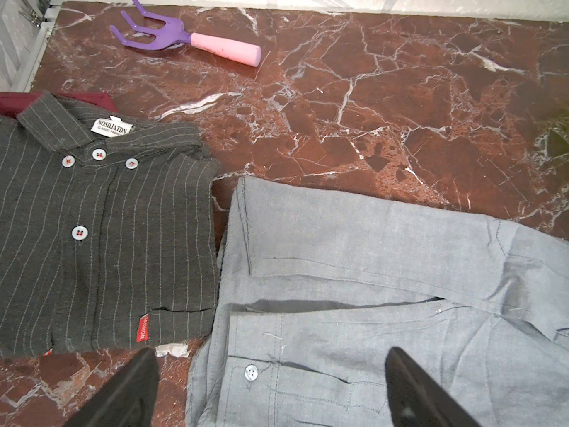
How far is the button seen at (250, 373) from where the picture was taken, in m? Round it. 0.26
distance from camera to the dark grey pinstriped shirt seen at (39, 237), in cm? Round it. 23
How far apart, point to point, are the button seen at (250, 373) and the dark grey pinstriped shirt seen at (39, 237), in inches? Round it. 8
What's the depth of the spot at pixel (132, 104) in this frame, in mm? 363
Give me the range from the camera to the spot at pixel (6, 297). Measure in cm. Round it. 21
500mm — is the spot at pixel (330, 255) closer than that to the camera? Yes.
